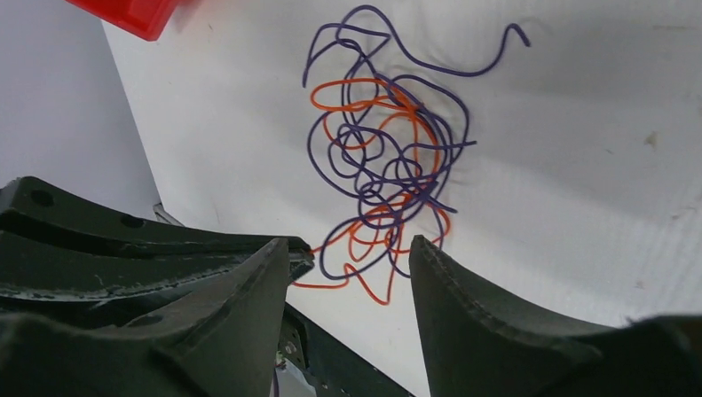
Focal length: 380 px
[request] Between pixel <469, 81> and pixel <326, 121>, which is at greater depth?
[reply] pixel <326, 121>
[request] I need the actual distance from pixel <143, 158> to pixel <398, 381>, not the on-screen one. Give it in cm. Round it.
[reply] 55 centimeters
[request] What depth would a depth sensor at the camera report for pixel <398, 381> in cm? Round it.
[reply] 31 centimeters
[request] distance from camera to pixel <12, 233> in cm? Round it.
[reply] 14 centimeters
[request] Going by depth from the camera, is pixel <576, 11> the nearer one relative to pixel <143, 158>? Reply YES or NO.
[reply] YES
[request] What's the length of the vector from pixel <297, 259> to pixel <12, 233> in cm? Round it.
[reply] 11 centimeters
